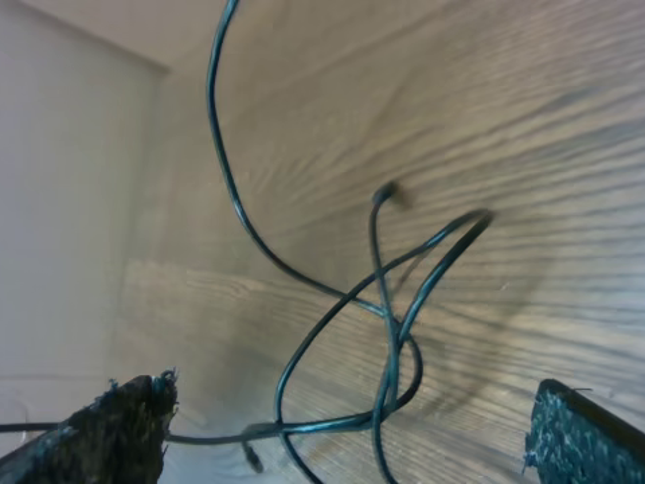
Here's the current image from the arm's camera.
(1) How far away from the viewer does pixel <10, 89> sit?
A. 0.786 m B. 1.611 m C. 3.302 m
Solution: A
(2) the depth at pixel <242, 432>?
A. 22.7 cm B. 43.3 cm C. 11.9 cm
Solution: B
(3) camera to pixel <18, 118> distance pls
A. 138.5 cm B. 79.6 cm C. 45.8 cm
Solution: B
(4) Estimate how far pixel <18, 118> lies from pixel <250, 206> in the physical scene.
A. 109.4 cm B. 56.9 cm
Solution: B
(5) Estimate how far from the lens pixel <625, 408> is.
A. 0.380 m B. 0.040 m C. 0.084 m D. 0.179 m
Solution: D
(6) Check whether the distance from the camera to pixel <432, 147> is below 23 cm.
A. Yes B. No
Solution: B
